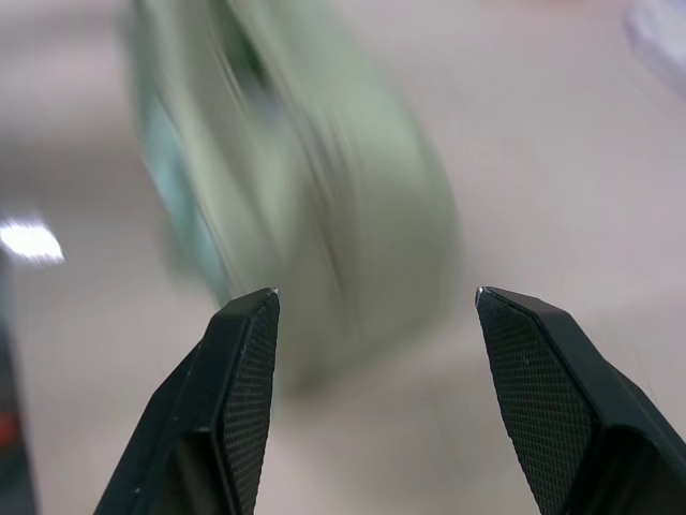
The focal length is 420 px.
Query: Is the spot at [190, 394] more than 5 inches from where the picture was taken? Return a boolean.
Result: false
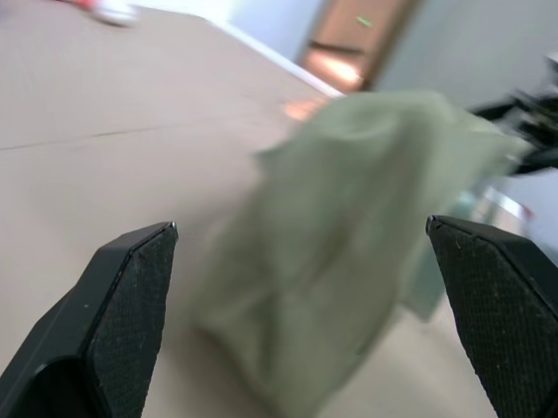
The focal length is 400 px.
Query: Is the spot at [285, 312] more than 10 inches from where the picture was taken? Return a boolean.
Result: false
